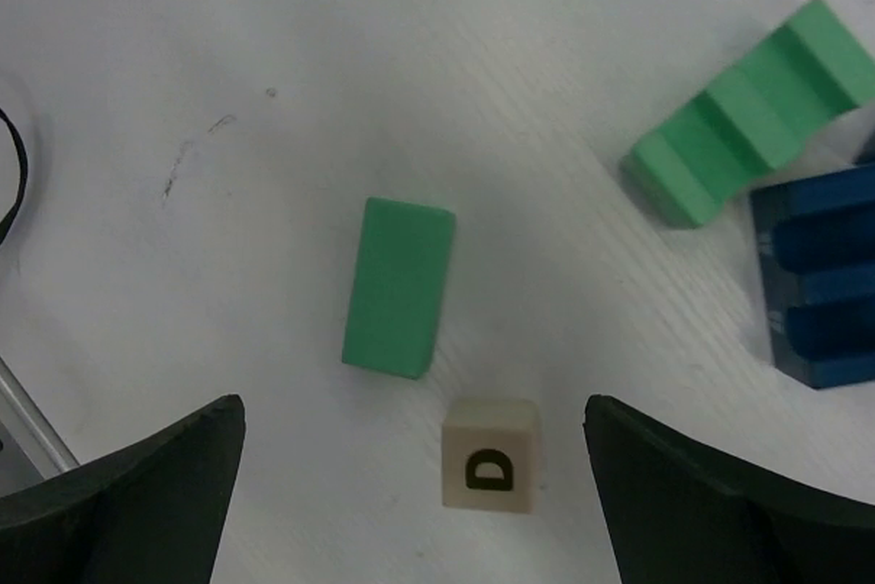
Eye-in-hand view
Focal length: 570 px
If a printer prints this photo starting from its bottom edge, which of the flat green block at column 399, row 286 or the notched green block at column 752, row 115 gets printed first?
The flat green block
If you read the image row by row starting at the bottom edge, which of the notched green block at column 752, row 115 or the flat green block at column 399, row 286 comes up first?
The flat green block
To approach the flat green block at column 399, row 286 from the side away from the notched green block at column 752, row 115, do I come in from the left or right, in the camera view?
Left
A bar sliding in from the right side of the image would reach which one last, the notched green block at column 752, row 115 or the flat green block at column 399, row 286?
The flat green block
